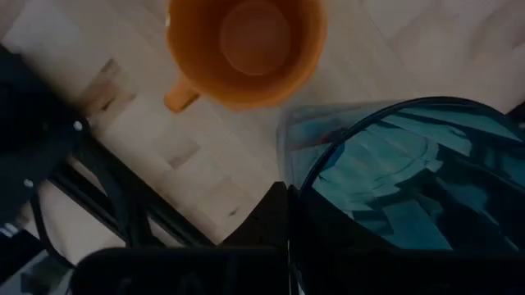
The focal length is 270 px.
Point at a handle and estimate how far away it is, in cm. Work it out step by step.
Pixel: (183, 94)
Edge pixels: (171, 88), (188, 105)
Size in pixels = √((188 - 171)² + (105 - 88)²) = 24 px
Physical size ≈ 1.5 cm
Distance = focal length × physical size / size in pixels = 270 × 1.5 / 24 = 16.9 cm
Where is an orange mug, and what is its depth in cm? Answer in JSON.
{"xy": [244, 43], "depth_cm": 23.0}
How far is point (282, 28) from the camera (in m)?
0.224
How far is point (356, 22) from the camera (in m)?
0.234
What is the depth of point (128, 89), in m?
0.298
